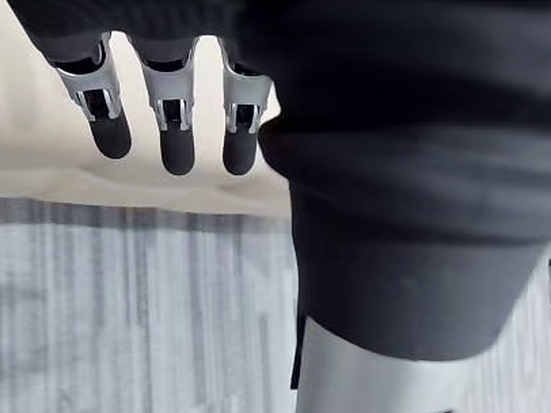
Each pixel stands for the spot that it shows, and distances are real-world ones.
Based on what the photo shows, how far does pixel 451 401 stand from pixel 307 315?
3.5 centimetres

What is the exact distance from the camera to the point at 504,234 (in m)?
0.064

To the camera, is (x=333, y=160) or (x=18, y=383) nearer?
(x=333, y=160)

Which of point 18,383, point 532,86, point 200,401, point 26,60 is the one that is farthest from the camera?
point 200,401

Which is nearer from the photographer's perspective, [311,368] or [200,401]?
[311,368]

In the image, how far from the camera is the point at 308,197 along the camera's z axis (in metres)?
0.073

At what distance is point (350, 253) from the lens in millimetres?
72

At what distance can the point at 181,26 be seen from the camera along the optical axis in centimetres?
7.6

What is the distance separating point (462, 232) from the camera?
0.063 metres

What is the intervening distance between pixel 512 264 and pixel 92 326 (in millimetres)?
600

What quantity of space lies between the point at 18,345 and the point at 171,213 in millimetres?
293

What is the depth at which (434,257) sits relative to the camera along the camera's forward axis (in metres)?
0.066

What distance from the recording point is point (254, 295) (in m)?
0.798

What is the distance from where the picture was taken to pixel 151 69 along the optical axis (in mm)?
133

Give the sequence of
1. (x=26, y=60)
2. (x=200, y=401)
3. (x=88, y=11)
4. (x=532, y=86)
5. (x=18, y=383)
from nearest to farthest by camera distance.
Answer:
(x=532, y=86)
(x=88, y=11)
(x=26, y=60)
(x=18, y=383)
(x=200, y=401)

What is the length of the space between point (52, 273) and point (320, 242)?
1.838 feet

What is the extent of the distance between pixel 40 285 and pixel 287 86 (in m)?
0.564

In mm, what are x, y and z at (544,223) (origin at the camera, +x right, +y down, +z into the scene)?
(41, 3, 65)

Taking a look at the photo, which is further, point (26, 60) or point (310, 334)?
point (26, 60)

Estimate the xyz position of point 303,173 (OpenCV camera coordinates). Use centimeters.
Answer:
(0.4, -0.5, 6.8)

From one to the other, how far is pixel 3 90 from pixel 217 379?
638 millimetres

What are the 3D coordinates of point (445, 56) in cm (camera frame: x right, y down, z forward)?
(2.1, -1.8, 5.2)

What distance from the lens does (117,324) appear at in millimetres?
592
